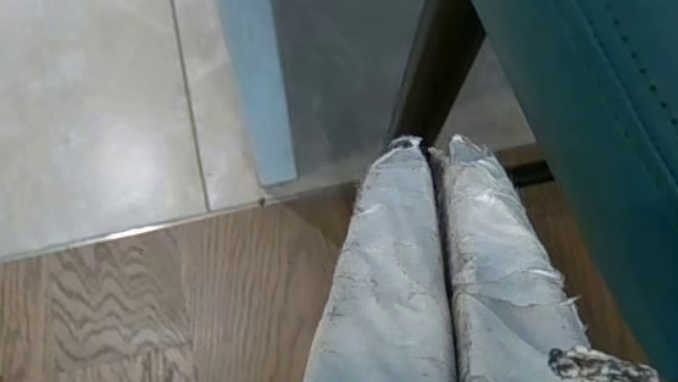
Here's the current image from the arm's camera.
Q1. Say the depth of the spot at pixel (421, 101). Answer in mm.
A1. Around 578 millimetres

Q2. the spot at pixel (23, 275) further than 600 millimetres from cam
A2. Yes

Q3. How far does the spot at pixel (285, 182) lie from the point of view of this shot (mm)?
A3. Around 880 millimetres

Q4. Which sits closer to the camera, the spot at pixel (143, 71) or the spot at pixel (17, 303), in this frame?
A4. The spot at pixel (17, 303)

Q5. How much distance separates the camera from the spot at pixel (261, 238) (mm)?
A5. Around 853 millimetres

